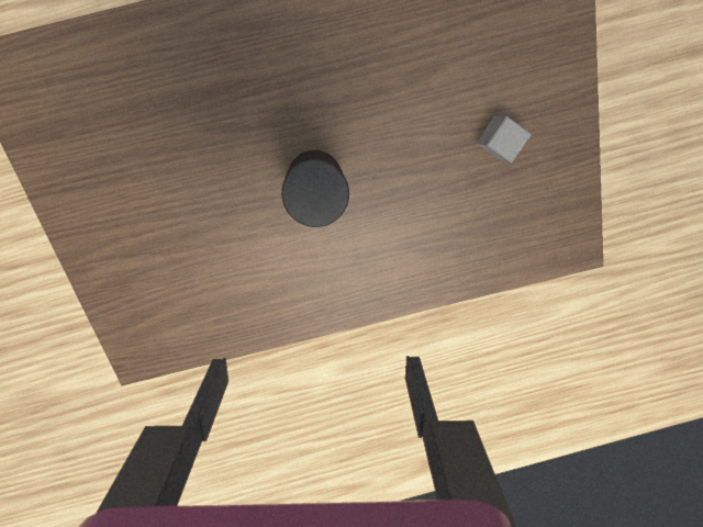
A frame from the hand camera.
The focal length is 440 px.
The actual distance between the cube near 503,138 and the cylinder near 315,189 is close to 13.5 cm.
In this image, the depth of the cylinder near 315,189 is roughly 25.2 cm.
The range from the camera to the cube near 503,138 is 29.3 cm.
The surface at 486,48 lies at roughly 29.4 cm from the camera.
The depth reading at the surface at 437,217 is 33.1 cm.
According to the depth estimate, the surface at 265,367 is 36.2 cm from the camera.
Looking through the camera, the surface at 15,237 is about 31.1 cm away.
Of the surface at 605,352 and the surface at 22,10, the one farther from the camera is the surface at 605,352.
